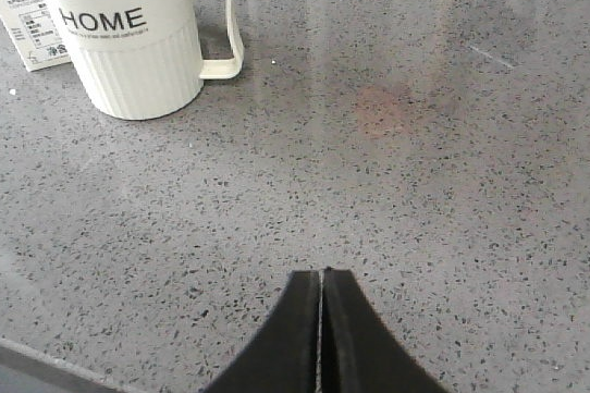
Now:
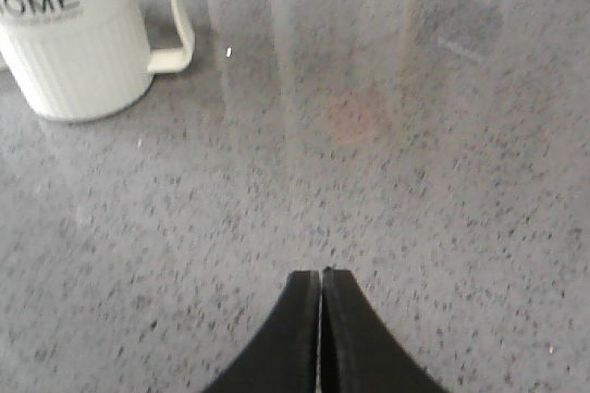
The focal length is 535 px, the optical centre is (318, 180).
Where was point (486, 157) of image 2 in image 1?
[510, 182]
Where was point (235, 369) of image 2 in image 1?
on the gripper
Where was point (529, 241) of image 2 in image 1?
[545, 267]
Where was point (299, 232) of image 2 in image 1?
[335, 241]
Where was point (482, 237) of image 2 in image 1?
[502, 259]
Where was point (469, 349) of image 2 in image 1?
[483, 361]
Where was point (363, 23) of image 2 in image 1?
[401, 40]
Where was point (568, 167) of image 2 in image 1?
[587, 198]
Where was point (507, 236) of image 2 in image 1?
[525, 261]
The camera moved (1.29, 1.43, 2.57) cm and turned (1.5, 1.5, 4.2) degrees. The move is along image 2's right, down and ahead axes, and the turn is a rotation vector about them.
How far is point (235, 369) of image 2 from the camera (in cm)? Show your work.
In image 1: it moves with the camera, so can't triangulate
Depth ≈ 7.5 cm
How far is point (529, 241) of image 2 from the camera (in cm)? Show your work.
In image 1: (545, 267)
Lens distortion: small
Without the rotation = (545, 267) rotated by (-1.5, -1.5, -4.2) degrees = (536, 264)
Shift in y = 264 − 241 = 23 px
Pixels from centre = 264 − 180 = 84 px
Depth = (focal length × move down − pixels from centre × move ahead) ÷ shift = (535 × 1.43 − 84 × 2.57) ÷ 23 = (765.05 − 215.88) ÷ 23 = 549.17 ÷ 23 = 23.9 cm
